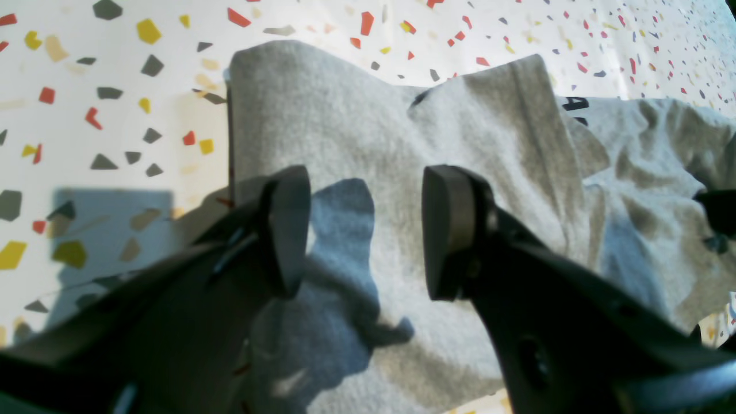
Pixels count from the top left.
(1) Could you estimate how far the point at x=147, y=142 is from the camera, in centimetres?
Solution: 15.2 centimetres
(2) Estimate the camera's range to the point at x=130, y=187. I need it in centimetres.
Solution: 14.5 centimetres
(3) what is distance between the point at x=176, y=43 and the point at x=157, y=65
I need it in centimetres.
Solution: 1.7 centimetres
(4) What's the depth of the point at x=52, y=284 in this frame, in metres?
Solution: 0.128 metres
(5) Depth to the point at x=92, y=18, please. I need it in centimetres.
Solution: 15.8 centimetres
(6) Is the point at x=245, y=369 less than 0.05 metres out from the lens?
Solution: no
